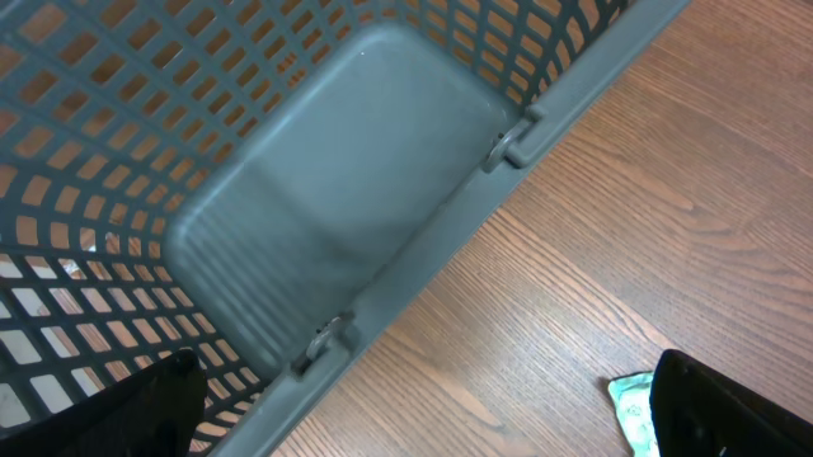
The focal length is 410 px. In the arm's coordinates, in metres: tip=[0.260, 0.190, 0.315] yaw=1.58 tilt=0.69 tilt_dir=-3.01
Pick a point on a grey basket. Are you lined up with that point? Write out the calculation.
Grey basket: pixel (369, 125)
Spot straight below the gripper: (441, 339)
Gap right in the picture ≈ -0.075 m
Gap up in the picture ≈ 0.223 m
Picture right, in the arm's axes = (cos(yaw), sin(yaw)) = (cos(1.58), sin(1.58)) = (-0.009, 1.000)
Picture up, in the arm's axes = (-sin(yaw), cos(yaw)) = (-1.000, -0.009)
Move = gap right * picture right + gap up * picture up = -0.075 * (-0.009, 1.000) + 0.223 * (-1.000, -0.009) = (-0.222, -0.077) m
New position = tip + move = (0.260, 0.190) + (-0.222, -0.077) = (0.038, 0.113) m
Distance to move = sqrt((-0.222)^2 + (-0.077)^2) = 0.235 m
Lined up (within 0.02 m)? 0.235 >= 0.02, so no
